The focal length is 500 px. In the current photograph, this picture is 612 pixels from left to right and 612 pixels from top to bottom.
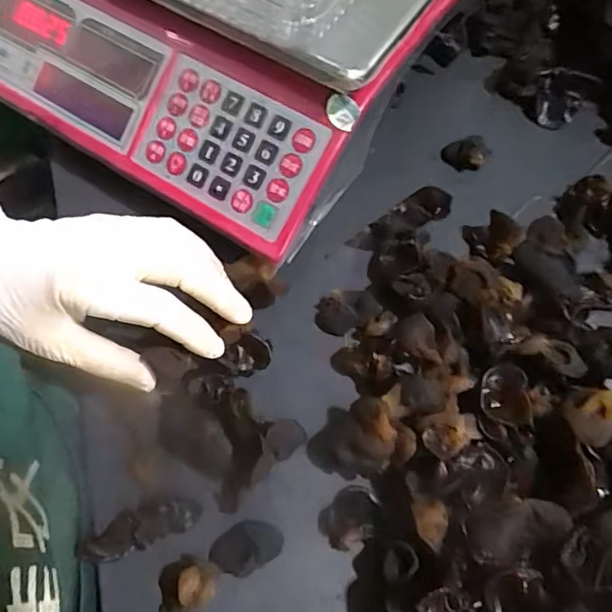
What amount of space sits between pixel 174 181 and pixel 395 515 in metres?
0.251

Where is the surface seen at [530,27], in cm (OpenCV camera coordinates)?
(17.6, -21.8, 38.8)

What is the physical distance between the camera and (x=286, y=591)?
281 millimetres

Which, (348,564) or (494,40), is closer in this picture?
(348,564)

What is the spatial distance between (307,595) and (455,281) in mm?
209

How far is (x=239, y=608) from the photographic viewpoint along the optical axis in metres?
0.279

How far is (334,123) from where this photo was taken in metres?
0.296

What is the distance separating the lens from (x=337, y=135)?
0.293 m

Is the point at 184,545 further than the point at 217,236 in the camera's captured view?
No

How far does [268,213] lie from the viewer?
312 mm

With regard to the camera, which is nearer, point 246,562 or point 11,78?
point 246,562

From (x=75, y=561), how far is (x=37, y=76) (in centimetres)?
32.4

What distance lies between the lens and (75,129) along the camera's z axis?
34.6 centimetres

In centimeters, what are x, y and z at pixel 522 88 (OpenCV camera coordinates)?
(16.7, -16.8, 38.2)

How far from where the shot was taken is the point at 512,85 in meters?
0.380

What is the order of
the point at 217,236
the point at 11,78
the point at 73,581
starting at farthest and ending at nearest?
the point at 11,78
the point at 217,236
the point at 73,581

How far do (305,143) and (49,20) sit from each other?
21.6 centimetres

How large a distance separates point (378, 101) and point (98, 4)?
0.206 m

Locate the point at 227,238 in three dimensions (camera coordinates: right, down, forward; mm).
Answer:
(-52, -44, 324)

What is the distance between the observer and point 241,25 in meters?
0.279

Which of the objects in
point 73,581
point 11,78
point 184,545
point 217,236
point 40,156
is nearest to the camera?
point 73,581

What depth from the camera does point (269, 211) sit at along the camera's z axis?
312 millimetres

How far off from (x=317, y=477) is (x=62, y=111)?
0.304m
